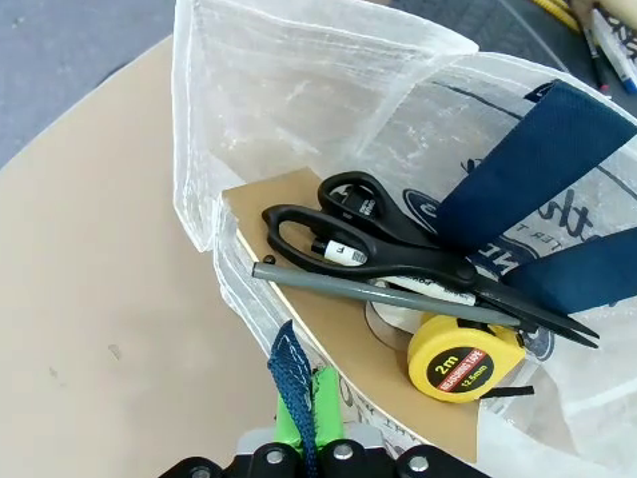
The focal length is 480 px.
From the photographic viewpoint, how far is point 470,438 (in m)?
0.248

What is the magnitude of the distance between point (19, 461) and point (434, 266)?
0.360 meters

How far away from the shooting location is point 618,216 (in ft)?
0.600

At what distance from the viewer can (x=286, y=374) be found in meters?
0.131

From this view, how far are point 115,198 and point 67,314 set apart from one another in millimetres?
99

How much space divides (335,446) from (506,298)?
0.159 m

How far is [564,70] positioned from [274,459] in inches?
11.31

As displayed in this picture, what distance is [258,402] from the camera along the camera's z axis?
34.7cm

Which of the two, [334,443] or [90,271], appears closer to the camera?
[334,443]

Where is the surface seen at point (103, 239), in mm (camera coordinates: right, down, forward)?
(-168, -1, 354)

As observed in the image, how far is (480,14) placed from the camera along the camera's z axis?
304 mm

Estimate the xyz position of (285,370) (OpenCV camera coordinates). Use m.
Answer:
(-0.009, 0.037, 0.132)

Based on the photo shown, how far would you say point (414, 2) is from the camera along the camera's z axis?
0.367m

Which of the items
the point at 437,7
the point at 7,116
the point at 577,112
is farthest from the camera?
the point at 7,116

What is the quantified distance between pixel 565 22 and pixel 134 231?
1.562 feet

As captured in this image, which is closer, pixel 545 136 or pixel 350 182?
pixel 545 136

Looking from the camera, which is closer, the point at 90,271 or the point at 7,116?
the point at 90,271

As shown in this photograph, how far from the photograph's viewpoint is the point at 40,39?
1295 millimetres

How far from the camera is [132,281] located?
1.152 feet

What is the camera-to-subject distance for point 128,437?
1.090ft

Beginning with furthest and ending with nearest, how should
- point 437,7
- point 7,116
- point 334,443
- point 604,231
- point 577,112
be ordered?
point 7,116 → point 437,7 → point 604,231 → point 577,112 → point 334,443

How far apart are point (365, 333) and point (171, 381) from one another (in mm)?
172

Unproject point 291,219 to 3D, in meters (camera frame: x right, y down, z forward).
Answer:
(-0.013, -0.009, 0.232)
